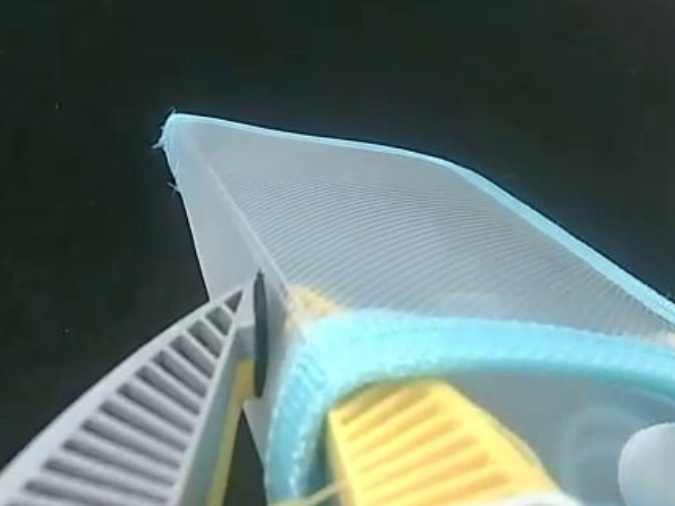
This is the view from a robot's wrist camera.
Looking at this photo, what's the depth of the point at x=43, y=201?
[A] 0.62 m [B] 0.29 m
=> [B]
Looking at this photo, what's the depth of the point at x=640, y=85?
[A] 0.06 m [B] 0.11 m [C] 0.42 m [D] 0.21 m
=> [C]
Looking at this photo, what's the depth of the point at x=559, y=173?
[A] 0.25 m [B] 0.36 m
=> [B]
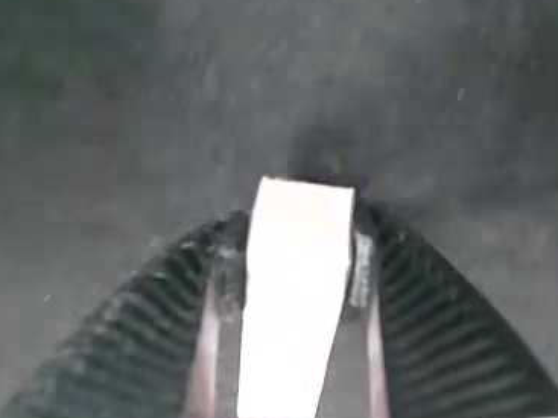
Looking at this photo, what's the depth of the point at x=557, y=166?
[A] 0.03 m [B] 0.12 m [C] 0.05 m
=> [B]
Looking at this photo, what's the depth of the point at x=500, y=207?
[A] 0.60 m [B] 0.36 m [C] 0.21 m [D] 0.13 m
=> [D]
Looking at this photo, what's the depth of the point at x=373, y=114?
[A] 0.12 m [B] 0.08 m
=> [A]
